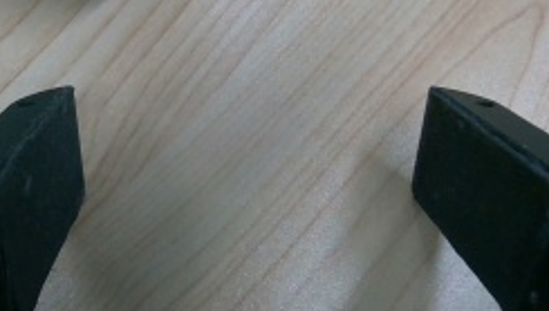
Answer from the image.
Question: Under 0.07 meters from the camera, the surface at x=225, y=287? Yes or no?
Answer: no

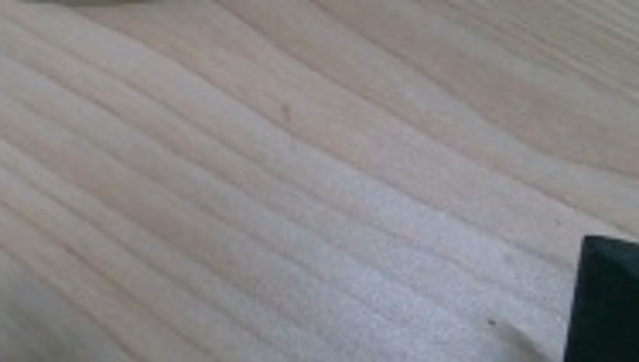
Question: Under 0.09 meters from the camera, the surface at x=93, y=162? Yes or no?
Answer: no

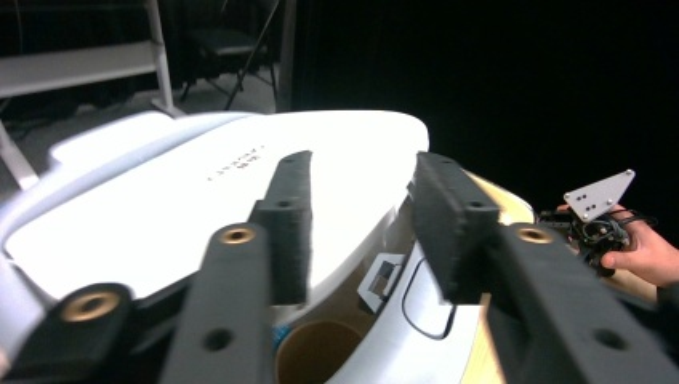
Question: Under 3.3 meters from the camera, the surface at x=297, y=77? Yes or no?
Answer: yes

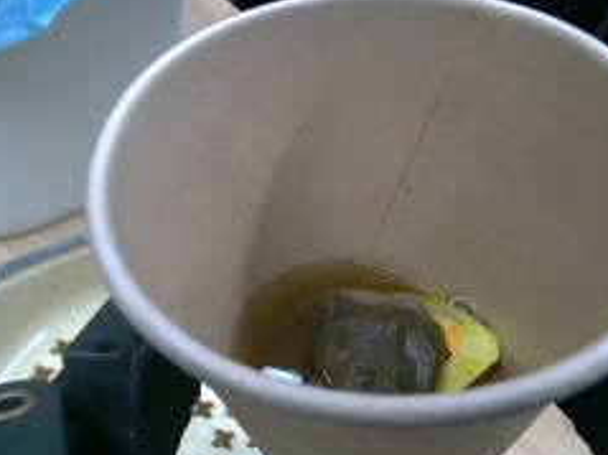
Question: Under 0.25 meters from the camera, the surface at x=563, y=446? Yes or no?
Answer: no

